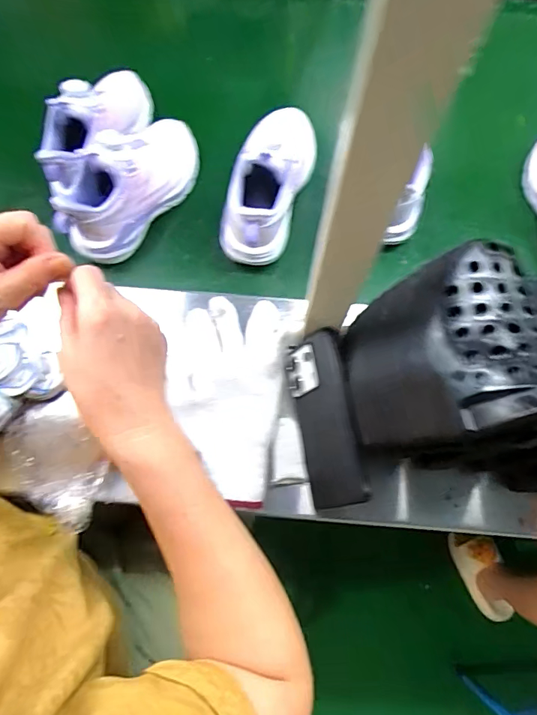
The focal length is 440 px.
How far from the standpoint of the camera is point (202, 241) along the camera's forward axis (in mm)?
544

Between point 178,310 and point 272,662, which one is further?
point 178,310

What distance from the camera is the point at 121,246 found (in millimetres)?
516

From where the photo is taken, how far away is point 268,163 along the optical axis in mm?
455

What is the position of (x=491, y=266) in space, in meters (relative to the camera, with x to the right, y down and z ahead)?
(0.157, -0.064, 0.306)

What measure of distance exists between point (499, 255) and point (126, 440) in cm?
28.4

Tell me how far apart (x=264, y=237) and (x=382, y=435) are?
263 millimetres

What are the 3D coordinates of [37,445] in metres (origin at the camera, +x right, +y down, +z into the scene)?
(-0.227, 0.087, 0.428)

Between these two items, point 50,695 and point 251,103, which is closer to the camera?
point 50,695

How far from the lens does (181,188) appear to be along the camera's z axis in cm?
54.2

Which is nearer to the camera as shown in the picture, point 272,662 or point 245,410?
point 272,662

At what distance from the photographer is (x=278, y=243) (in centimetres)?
50.5

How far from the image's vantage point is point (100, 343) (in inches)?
10.66

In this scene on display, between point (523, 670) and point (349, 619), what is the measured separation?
0.420 metres

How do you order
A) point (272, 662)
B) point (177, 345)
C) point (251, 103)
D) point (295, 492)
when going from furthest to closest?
point (251, 103) → point (177, 345) → point (295, 492) → point (272, 662)

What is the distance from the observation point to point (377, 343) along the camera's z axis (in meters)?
0.382

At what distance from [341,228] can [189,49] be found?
0.396 meters

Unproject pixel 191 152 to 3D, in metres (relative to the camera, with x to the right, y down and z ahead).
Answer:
(-0.096, -0.255, 0.541)

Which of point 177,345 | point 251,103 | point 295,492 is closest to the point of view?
point 295,492

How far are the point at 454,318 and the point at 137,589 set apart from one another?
47.6 cm

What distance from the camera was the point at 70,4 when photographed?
66.7 centimetres

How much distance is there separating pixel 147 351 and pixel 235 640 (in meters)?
0.195

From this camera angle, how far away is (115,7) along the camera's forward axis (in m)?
0.683
